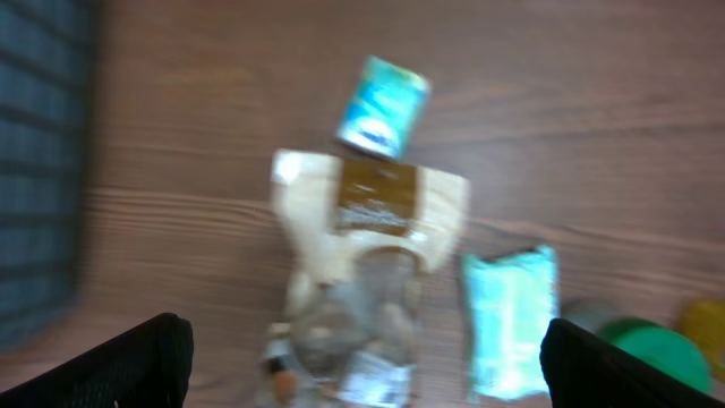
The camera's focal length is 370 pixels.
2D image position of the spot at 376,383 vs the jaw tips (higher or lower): lower
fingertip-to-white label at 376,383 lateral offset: 1.1 cm right
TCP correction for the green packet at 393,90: 2.5 cm right, 2.4 cm up
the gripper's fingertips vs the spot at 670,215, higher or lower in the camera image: lower
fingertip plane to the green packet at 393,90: 24.1 cm
